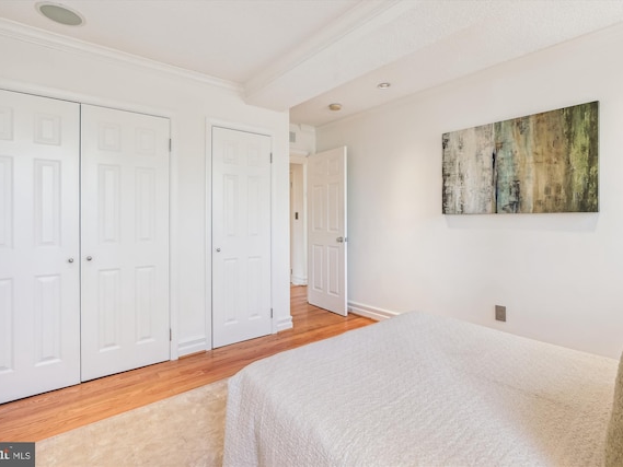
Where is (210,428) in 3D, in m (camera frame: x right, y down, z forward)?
(-0.55, 1.06, 1.79)

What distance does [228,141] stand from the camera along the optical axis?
296 centimetres

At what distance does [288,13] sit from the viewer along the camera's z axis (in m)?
1.95

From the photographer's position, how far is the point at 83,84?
7.53ft

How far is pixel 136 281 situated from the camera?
2543 millimetres

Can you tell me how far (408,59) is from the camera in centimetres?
253

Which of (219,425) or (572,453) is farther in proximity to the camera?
(219,425)

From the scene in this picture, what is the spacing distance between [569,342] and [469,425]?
6.88 ft

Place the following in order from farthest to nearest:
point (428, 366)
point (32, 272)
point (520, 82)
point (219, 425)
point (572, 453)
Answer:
1. point (520, 82)
2. point (32, 272)
3. point (219, 425)
4. point (428, 366)
5. point (572, 453)

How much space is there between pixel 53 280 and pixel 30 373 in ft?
2.01

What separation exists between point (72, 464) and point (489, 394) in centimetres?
185

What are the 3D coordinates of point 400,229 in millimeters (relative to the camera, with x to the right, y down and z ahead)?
(940, -47, 3495)

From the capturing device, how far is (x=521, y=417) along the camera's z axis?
3.10 ft

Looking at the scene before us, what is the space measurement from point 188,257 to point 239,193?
0.74 meters

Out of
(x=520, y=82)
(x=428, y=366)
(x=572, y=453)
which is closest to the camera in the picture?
(x=572, y=453)

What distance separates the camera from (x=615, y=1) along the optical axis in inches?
71.5

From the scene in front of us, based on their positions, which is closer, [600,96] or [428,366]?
[428,366]

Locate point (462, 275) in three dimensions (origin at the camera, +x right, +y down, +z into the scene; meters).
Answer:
(1.36, 0.38, 2.98)

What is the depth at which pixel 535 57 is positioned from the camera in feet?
8.05

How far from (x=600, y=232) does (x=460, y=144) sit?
48.0 inches

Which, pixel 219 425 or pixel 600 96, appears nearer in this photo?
pixel 219 425

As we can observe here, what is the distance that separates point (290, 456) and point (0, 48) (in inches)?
111

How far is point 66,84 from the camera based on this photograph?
7.33 ft
